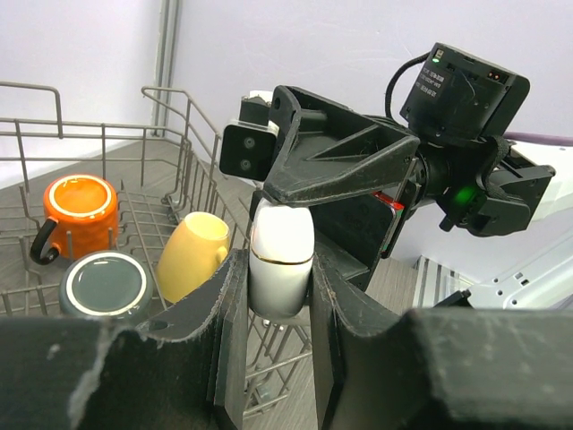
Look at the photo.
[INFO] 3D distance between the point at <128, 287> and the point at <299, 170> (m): 0.274
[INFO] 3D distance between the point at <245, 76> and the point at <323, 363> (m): 0.770
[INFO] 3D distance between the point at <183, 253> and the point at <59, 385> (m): 0.397
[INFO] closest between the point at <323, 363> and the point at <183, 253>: point at <323, 363>
